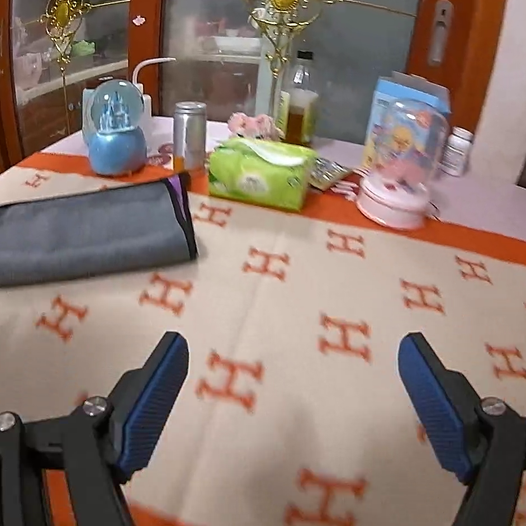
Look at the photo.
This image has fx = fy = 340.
(1) How far off is the blue snow globe from whoever took this picture, in cm? Tell me briefly.
Solution: Roughly 47.2 centimeters from the viewpoint.
(2) From the image, estimate how long the green tissue pack really is. Report lengths in cm. Tell me briefly.
Solution: Best guess, 13.7 centimeters.
(3) Which object, the bottle at (296, 118) or the green tissue pack, has more distance to the camera? Answer in a sentence.
Solution: I'd go with the bottle.
(4) Measure how far the blue snow globe at (116, 146) and the bottle at (296, 118) are from each other. Report lengths in cm. Answer in a sentence.
Solution: The distance is about 33.0 centimeters.
